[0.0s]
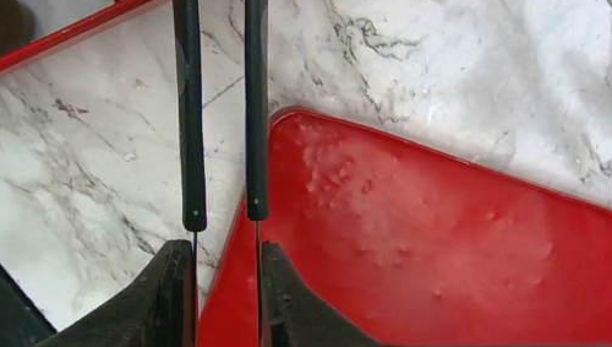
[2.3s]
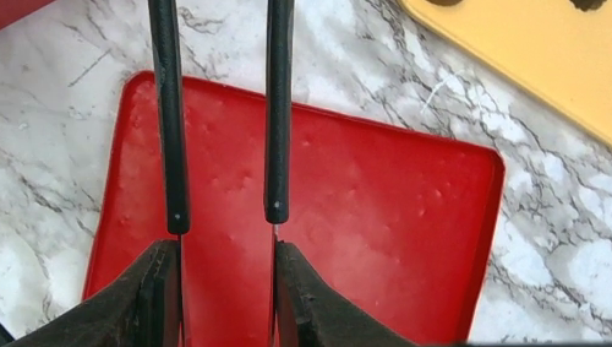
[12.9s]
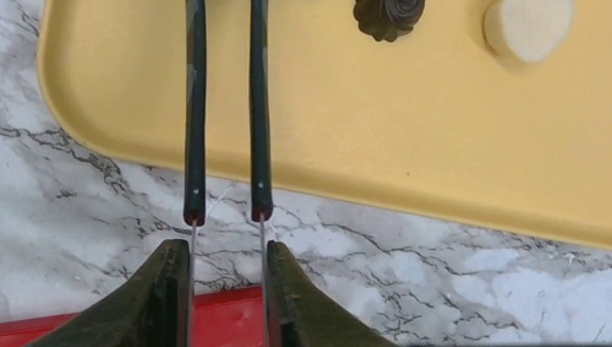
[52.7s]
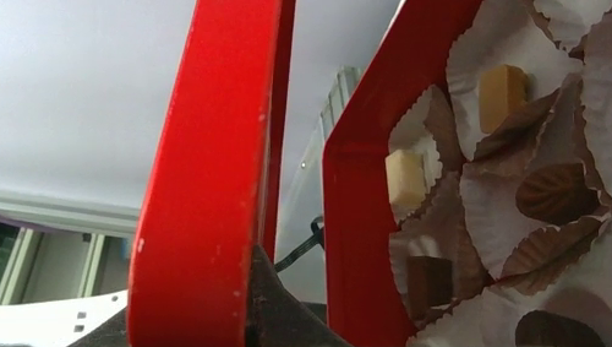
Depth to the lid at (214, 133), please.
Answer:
69 mm
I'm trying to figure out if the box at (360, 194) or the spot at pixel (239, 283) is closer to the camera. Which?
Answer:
The spot at pixel (239, 283)
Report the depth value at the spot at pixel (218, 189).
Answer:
64 mm
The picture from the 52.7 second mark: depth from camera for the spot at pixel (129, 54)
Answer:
544 mm
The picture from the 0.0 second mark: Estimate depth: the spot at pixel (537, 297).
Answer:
274 mm
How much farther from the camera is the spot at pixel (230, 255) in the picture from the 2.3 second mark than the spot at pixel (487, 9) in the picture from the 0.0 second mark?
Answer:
101 mm
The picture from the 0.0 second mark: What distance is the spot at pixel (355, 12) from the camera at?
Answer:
221 mm
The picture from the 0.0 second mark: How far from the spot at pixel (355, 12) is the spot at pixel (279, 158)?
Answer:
68 mm
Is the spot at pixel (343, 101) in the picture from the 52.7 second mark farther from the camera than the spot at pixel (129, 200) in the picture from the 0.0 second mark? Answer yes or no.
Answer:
Yes
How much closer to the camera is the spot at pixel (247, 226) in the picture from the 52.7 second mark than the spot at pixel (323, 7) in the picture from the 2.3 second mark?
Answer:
270 mm
